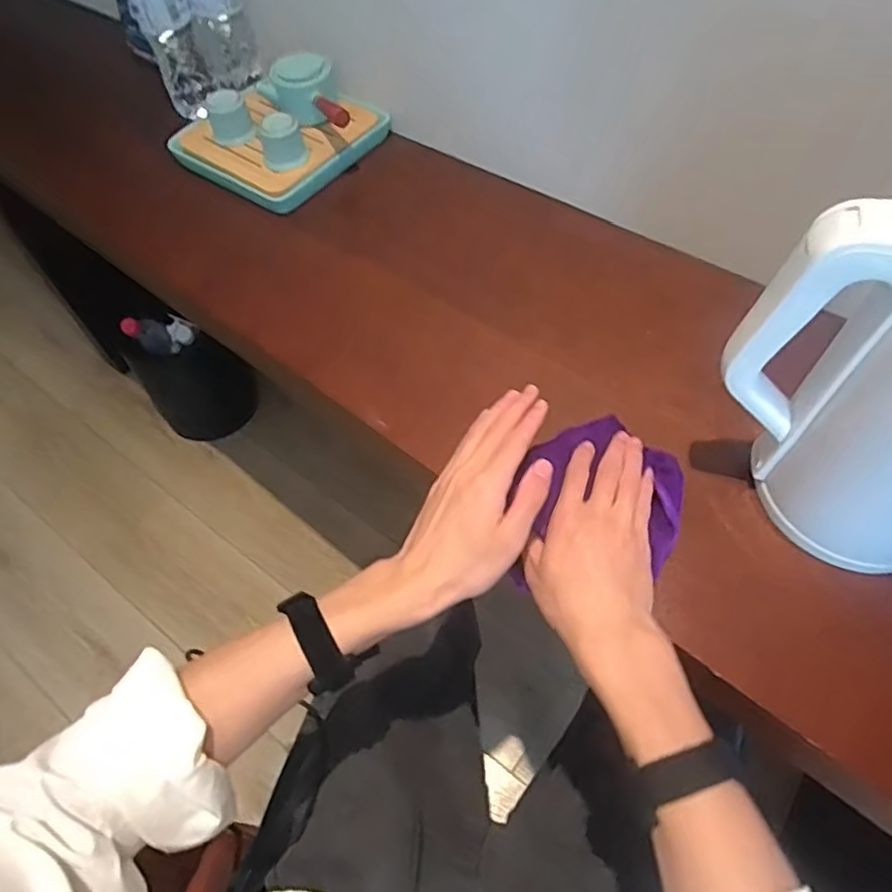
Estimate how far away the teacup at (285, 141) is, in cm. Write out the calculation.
Edge pixels: (271, 111), (290, 169)
Actual size ≈ 7.1 cm
Size in pixels = √((290 - 271)² + (169 - 111)²) = 61 px
Focal length ≈ 620 px
Depth = focal length × actual size / size in pixels = 620 × 7.1 / 61 = 72.2 cm
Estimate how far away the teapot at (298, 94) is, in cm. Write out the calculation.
Edge pixels: (257, 85), (350, 121)
Actual size ≈ 11.9 cm
Size in pixels = √((350 - 257)² + (121 - 85)²) = 100 px
Depth = focal length × actual size / size in pixels = 620 × 11.9 / 100 = 73.8 cm
